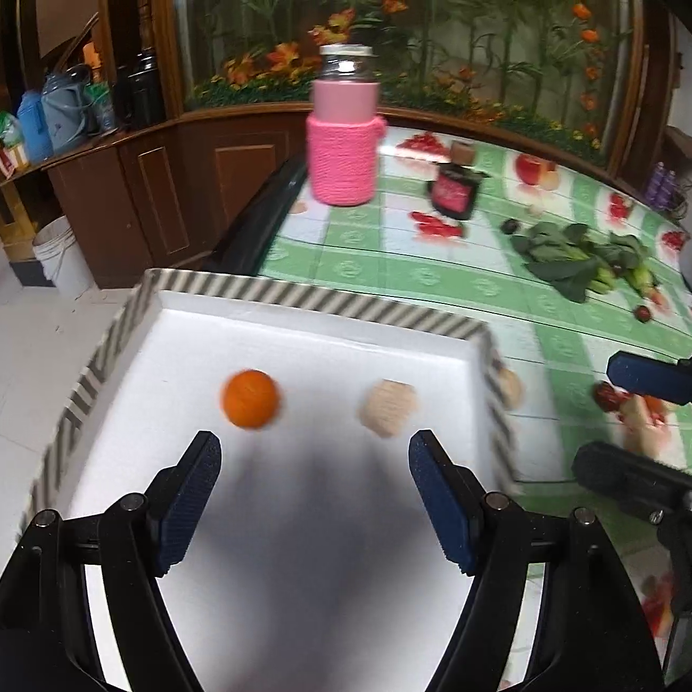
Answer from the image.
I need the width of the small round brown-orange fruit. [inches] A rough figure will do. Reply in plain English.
The small round brown-orange fruit: about 1 inch.

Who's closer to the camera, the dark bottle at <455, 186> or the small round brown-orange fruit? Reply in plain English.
The small round brown-orange fruit is in front.

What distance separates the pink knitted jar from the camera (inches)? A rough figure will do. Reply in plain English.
It's 11 inches away.

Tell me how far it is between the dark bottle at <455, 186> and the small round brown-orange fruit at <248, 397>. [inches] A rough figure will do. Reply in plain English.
Straight line: 13 inches.

